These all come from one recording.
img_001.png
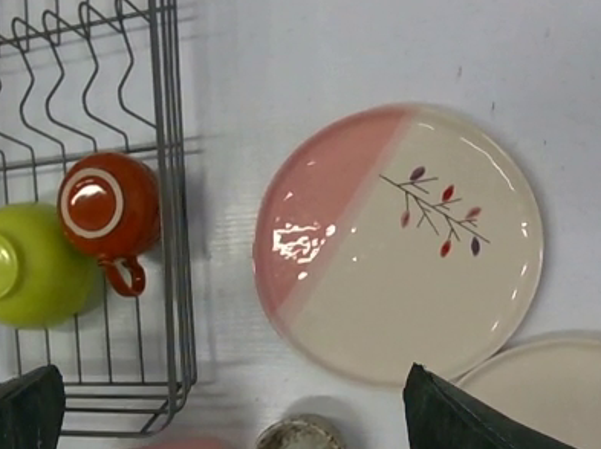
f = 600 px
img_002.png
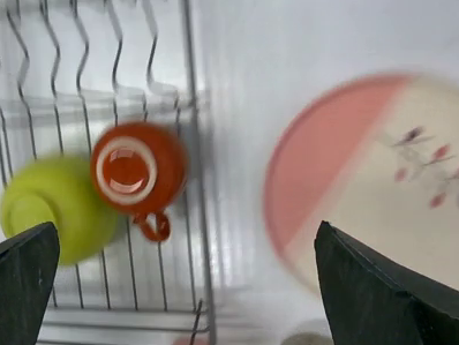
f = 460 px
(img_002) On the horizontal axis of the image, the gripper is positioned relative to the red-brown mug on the right.
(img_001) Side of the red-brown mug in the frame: left.
